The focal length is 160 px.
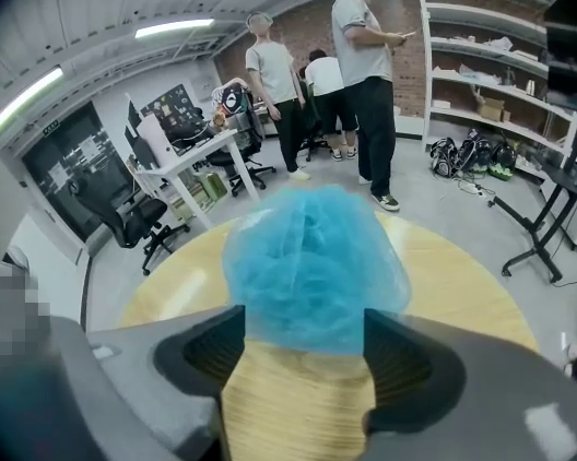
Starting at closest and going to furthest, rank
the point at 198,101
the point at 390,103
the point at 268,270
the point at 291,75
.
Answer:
the point at 268,270, the point at 390,103, the point at 291,75, the point at 198,101

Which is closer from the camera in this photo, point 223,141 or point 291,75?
point 223,141

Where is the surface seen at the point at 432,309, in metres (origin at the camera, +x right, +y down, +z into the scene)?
(0.135, 0.077, 0.115)

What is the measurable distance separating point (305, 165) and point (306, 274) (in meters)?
2.199

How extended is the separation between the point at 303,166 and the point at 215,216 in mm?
1259

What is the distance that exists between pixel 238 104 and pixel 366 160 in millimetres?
1467

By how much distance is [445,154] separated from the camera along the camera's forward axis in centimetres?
112.1

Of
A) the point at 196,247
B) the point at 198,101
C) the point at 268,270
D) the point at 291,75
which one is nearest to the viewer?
the point at 268,270

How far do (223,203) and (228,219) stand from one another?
1.251 ft

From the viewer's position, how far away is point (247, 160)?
193.4cm

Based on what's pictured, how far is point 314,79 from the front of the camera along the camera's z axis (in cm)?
135.2

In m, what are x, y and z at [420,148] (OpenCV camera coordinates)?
(1.863, -1.188, 1.792)

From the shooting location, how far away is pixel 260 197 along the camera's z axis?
1808 millimetres

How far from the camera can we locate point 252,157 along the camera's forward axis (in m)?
2.895

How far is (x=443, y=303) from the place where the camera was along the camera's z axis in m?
0.114

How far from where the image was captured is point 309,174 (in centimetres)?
188.7

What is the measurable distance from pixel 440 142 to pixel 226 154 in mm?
2344

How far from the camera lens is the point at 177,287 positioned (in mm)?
232

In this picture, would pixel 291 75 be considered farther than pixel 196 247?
Yes

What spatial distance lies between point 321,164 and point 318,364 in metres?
2.162

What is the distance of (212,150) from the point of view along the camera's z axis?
1.039m

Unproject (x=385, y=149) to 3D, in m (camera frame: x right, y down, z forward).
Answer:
(0.666, -0.570, 0.966)

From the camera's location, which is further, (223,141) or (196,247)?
(223,141)
